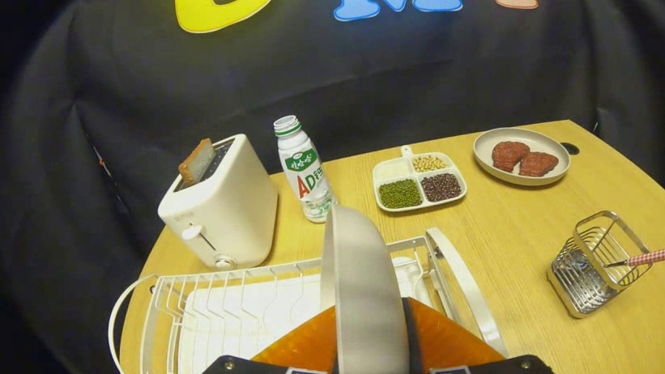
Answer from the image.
<question>At what distance from the camera does the dish rack @ column 221, row 305 appear?</question>
<answer>around 34.0 cm</answer>
<question>For this image, determine the depth of the worktop @ column 529, row 317.</question>
<answer>around 19.0 cm</answer>
<question>quick q: the point at column 586, row 161 under 64 cm from the cam? Reply YES or NO.</question>
<answer>YES</answer>
<question>What's the depth of the point at column 516, row 311 in this frame?</question>
<answer>around 20.4 cm</answer>
<question>Is the separation between the point at column 407, row 133 and the camera under 50 cm? Reply YES or NO.</question>
<answer>NO</answer>
<question>Which of the point at column 246, row 274 and the point at column 553, row 365 is at the greater distance from the camera?</question>
<answer>the point at column 246, row 274</answer>
<question>Quick one: the point at column 390, row 85 or the point at column 489, row 325, which is farther out from the camera?</question>
<answer>the point at column 390, row 85</answer>
<question>Could you tell me how far apart the point at column 407, row 133 and the worktop @ column 529, row 317 really are?</question>
<answer>around 61.0 cm</answer>
